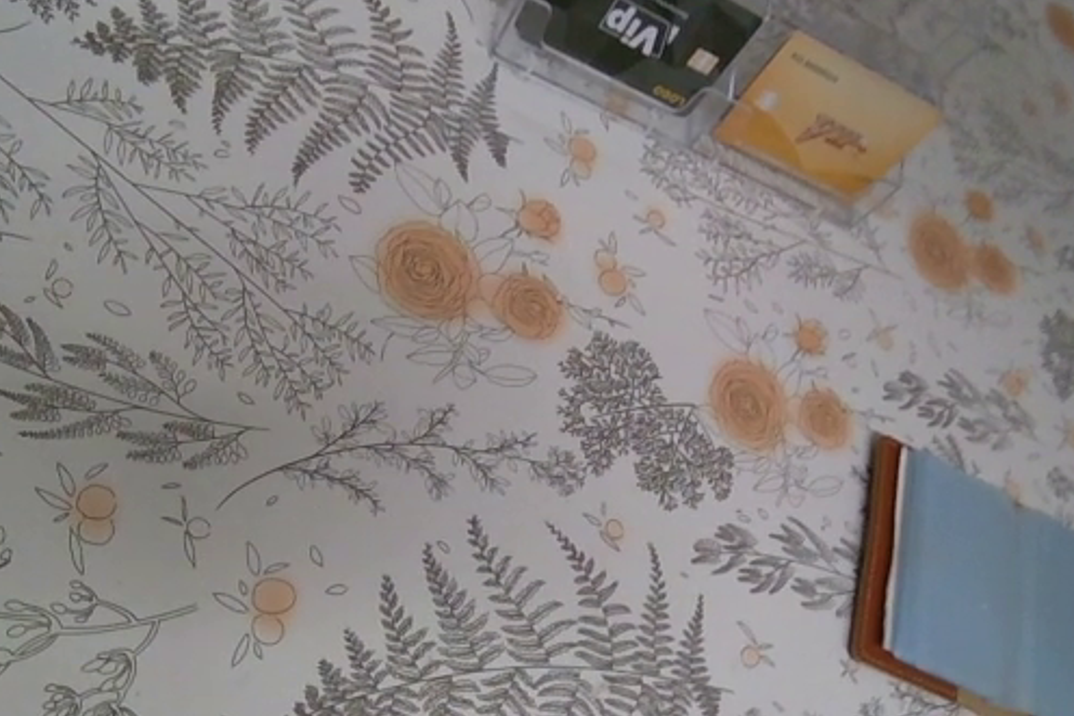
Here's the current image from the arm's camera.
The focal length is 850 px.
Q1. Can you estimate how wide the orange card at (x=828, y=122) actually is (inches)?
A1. approximately 2.2 inches

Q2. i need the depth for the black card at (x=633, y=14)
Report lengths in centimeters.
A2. approximately 33.8 centimeters

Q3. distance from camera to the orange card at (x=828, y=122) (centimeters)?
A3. approximately 37.4 centimeters

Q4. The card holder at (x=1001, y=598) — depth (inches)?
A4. approximately 14.5 inches

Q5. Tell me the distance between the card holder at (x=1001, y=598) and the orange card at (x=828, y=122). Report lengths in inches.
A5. approximately 8.9 inches

